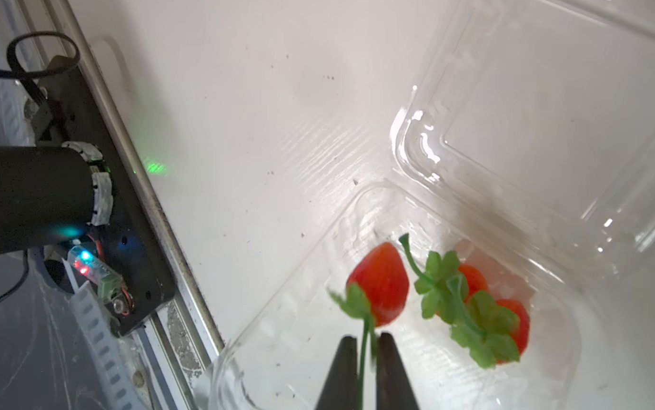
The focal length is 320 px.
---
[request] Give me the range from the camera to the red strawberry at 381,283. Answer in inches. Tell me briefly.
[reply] Roughly 4.4 inches from the viewpoint.
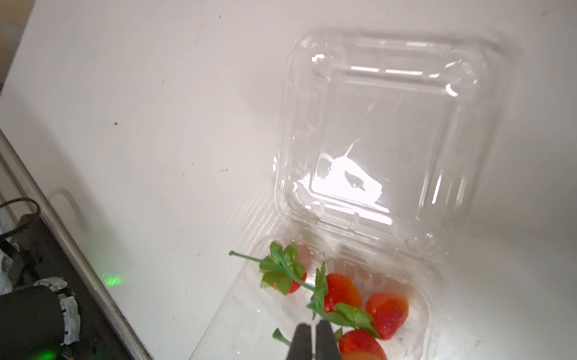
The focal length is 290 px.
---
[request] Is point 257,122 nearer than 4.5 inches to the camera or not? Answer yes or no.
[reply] No
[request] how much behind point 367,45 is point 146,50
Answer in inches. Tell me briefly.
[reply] About 3.2 inches further away.
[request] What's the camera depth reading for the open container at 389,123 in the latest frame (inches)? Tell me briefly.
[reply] Somewhere near 6.3 inches.
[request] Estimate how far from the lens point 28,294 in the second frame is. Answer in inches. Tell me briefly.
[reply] About 9.8 inches.
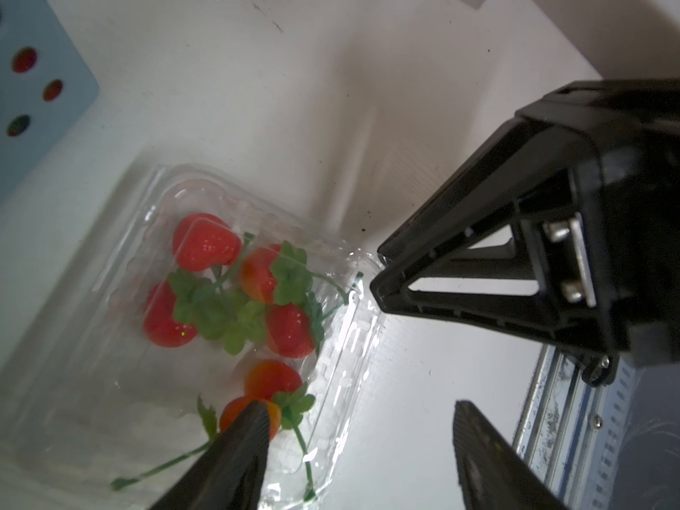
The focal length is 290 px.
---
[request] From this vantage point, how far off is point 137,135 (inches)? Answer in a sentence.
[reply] I'd say 5.0 inches.
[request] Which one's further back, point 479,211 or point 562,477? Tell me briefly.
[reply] Farther: point 562,477
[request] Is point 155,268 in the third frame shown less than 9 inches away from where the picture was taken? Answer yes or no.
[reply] Yes
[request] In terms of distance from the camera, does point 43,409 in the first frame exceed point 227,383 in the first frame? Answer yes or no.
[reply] Yes
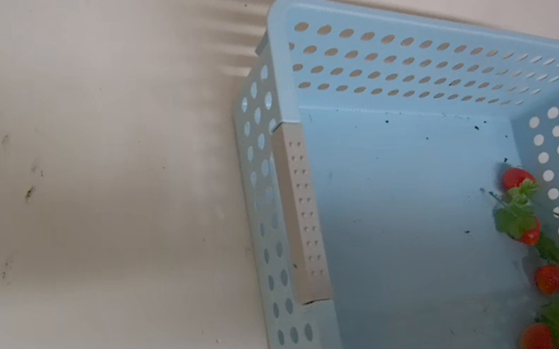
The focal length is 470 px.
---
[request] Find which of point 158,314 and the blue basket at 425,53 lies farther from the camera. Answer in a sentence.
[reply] It would be the blue basket at 425,53.
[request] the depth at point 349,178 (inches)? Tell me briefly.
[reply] Maybe 13.6 inches.
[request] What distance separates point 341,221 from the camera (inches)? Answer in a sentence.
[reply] Point 341,221 sits about 12.9 inches away.
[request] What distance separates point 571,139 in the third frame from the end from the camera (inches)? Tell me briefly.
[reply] Depth: 4.9 inches.
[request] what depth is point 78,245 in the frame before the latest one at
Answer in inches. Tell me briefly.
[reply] Maybe 4.7 inches.
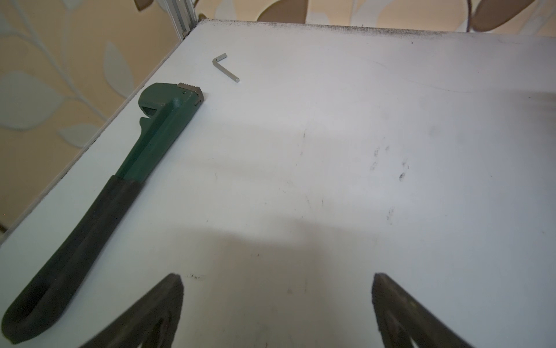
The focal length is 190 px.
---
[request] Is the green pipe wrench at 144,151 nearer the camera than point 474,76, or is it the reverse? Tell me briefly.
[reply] Going with the green pipe wrench at 144,151.
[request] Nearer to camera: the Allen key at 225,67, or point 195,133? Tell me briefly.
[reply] Going with point 195,133.
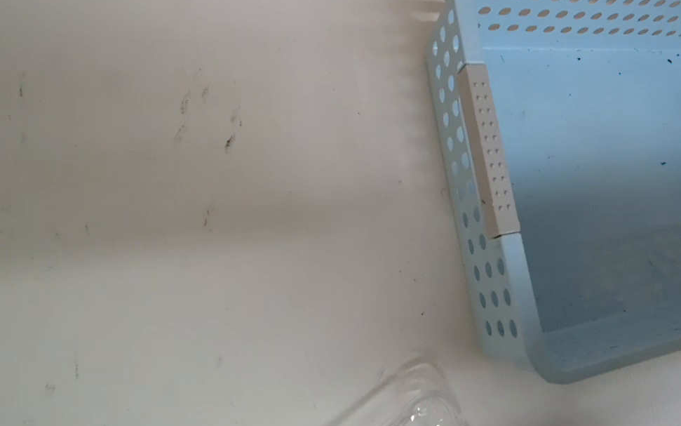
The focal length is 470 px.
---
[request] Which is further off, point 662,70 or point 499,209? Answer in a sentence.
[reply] My answer is point 662,70.
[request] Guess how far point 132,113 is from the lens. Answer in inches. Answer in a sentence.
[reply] It's 10.8 inches away.
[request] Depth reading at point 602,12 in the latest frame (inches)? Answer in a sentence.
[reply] The depth is 11.5 inches.
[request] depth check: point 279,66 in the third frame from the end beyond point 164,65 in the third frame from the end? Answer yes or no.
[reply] No
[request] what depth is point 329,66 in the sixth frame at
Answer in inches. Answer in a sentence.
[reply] The depth is 11.7 inches.
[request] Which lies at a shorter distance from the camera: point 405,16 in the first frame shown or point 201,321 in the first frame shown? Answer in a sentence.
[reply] Pretty sure it's point 405,16 in the first frame shown.
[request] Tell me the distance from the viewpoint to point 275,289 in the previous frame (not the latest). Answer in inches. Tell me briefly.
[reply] Maybe 5.2 inches.
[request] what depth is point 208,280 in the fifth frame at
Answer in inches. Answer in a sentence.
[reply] It's roughly 5.4 inches from the lens.
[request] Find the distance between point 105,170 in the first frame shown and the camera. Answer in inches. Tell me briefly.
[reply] About 9.7 inches.
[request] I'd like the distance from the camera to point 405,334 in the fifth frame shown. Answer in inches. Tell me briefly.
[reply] Looks like 2.9 inches.
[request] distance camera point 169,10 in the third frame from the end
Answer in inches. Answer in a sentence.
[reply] That's 12.8 inches.
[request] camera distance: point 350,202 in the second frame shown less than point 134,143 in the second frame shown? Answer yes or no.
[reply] Yes
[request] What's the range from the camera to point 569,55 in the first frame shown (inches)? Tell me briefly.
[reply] Somewhere near 4.5 inches.
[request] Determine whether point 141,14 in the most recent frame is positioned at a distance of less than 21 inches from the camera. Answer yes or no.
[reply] Yes
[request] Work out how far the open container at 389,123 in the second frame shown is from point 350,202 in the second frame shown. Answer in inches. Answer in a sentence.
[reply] My estimate is 1.8 inches.
